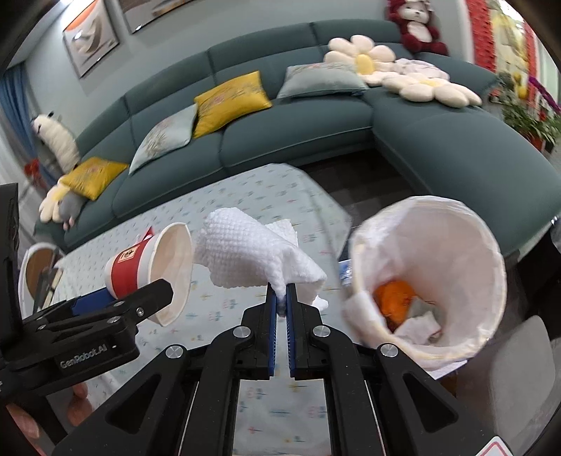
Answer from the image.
more distant of the paper towel at (245, 252) / the point at (314, 393):
The point at (314, 393)
the lined bin at (438, 227) camera distance:
309 mm
distance between the paper towel at (245, 252) and the lined bin at (438, 227):
350 mm
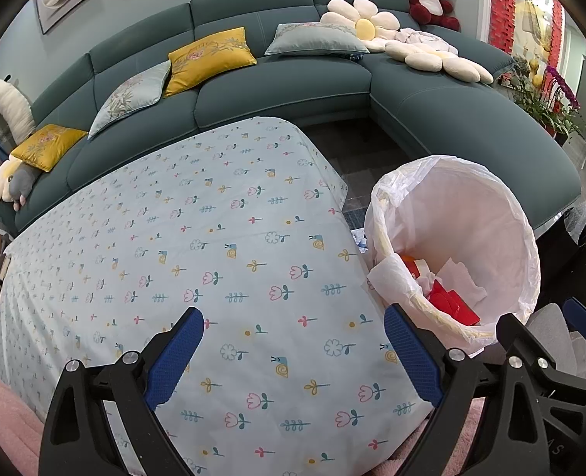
more distant of the sofa at (291, 81) / the point at (454, 327):
The sofa at (291, 81)
the flowered tabletop at (230, 235) camera distance:
278 mm
distance between the point at (368, 187) and the flowered tabletop at (230, 235):
759 mm
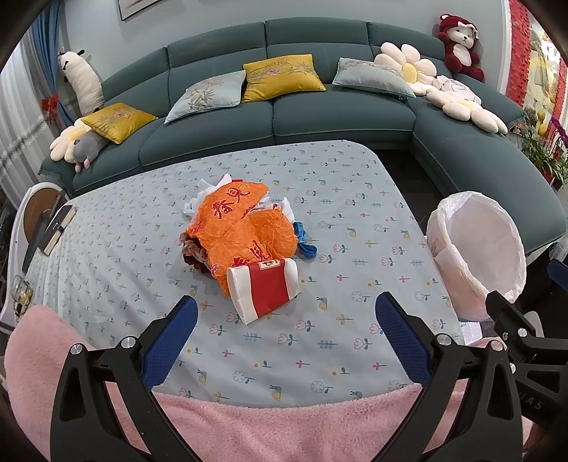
more distant of the blue scrap at (307, 250) / the flattened red-and-white paper cup at (263, 289):
The blue scrap
the crumpled orange wrapper at (236, 228) camera distance:
279 mm
distance between the blue scrap at (307, 250) and the crumpled orange wrapper at (236, 228):
117 mm
